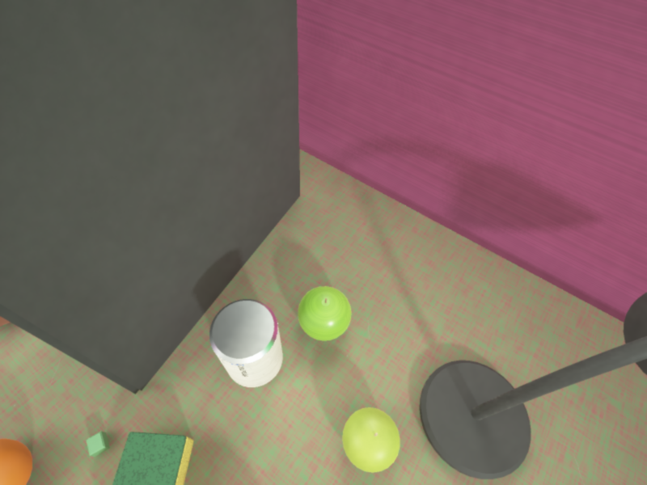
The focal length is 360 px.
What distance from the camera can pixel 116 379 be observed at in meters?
0.405

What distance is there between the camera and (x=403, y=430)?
1.451 feet

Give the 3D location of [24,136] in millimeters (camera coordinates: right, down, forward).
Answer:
(-176, -63, 214)

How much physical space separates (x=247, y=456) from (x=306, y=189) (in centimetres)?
42.4

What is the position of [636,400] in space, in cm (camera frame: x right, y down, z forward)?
(40.9, 20.7, 47.4)

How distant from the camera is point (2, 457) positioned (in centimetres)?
36.5

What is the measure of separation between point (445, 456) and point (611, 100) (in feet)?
1.473

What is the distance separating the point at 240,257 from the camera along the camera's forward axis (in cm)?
54.3

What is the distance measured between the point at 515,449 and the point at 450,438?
0.074m

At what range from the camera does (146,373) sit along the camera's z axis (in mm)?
449

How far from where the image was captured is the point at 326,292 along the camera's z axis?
0.473 m

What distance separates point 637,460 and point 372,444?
333 mm

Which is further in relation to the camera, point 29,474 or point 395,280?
point 395,280

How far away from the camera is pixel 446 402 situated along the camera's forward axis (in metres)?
0.445

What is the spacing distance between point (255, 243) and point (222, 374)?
0.647ft

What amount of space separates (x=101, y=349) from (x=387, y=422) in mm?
306

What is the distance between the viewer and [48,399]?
44.5 cm

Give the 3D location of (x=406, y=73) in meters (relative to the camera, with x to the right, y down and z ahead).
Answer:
(0.124, -0.252, 0.542)

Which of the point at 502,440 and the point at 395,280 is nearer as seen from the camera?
the point at 502,440

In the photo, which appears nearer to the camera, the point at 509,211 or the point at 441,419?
the point at 441,419

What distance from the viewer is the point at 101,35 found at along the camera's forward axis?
228 millimetres
